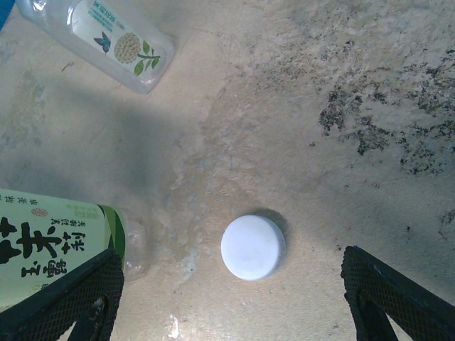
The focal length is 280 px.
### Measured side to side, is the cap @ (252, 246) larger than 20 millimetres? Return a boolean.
true

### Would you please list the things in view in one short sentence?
There are two labelled bottles, a round white cap, dark gripper fingers and a stained grey surface.

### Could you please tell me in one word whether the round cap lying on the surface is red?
White.

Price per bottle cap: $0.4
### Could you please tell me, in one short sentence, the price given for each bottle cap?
The price given is $0.4 per bottle cap.

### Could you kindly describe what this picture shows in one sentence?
A gripper's dark fingers are seen over a worn, stained surface, with a small white cap between them and two bottles with printed labels on the left.

